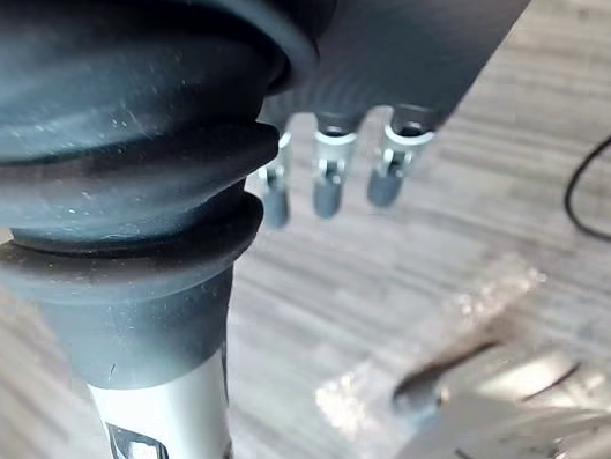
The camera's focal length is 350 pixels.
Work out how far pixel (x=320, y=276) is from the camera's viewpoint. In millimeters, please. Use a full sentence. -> Measured from the camera, pixel (x=320, y=276) is 625 mm away.
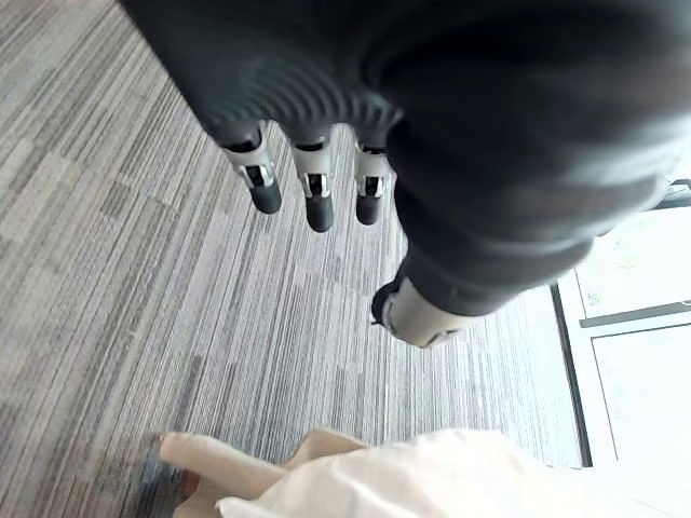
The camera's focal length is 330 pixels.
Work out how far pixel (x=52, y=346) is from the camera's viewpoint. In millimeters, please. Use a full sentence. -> Measured from the camera, pixel (x=52, y=346) is 462 mm away.
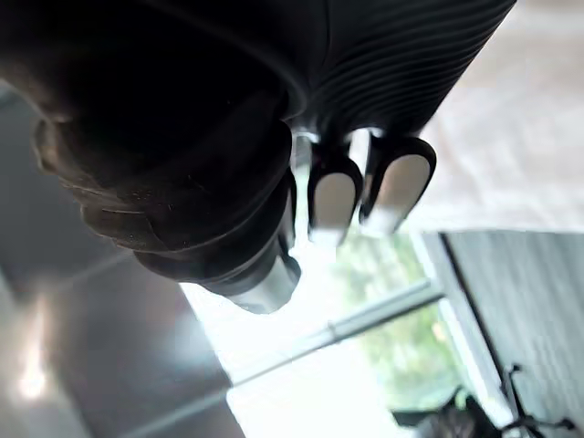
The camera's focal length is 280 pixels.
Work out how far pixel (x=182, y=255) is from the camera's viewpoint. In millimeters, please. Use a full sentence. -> Measured from the camera, pixel (x=182, y=255) is 74 mm away.
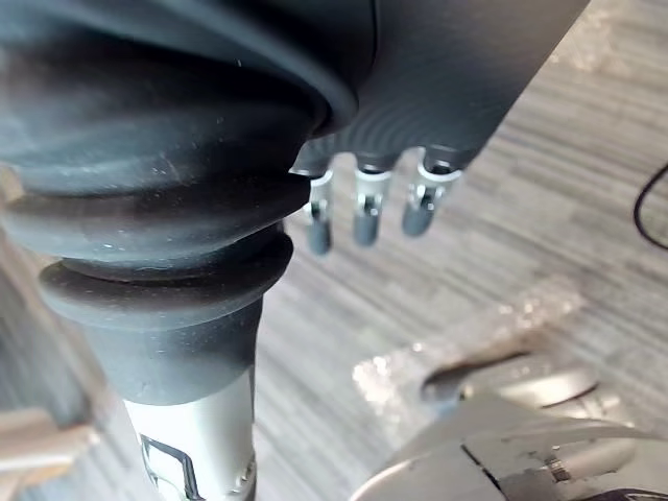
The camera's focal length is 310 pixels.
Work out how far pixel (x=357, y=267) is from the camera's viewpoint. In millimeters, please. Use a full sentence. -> Measured from the camera, pixel (x=357, y=267) is 653 mm away.
